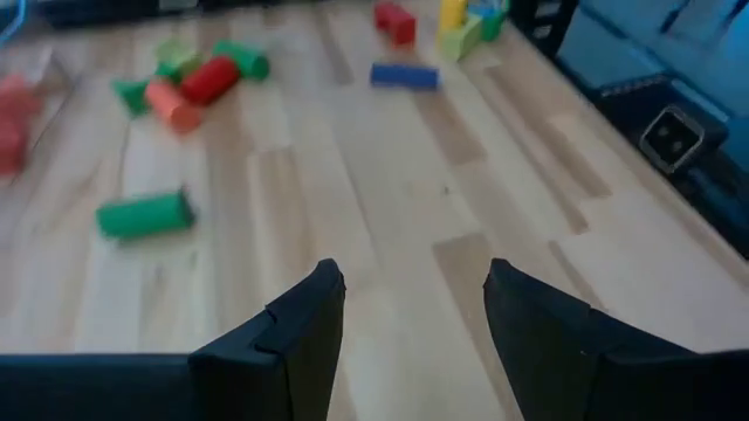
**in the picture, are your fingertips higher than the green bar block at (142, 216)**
No.

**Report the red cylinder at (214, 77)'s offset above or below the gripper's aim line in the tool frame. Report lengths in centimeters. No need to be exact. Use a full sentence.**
The TCP, moving up or down in the tool frame to center on the red cylinder at (214, 77), needs to go 6 cm up.

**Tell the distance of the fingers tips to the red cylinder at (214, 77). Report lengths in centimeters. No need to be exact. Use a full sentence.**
Measured at the fingertips, my distance to the red cylinder at (214, 77) is 38 cm.

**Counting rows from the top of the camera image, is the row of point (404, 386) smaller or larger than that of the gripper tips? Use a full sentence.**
The row number is larger for point (404, 386).

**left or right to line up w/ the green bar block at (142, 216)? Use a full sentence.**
With respect to the fingers, the green bar block at (142, 216) is located on the left.

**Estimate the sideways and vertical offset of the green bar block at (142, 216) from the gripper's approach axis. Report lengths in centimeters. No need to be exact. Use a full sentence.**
The in-plane displacement from the gripper axis to the green bar block at (142, 216) amounts to 19 cm left and 5 cm down.

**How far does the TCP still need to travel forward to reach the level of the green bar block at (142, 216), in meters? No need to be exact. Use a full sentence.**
Projected onto the approach axis, the distance from the fingertips to the green bar block at (142, 216) comes to 0.17 m.

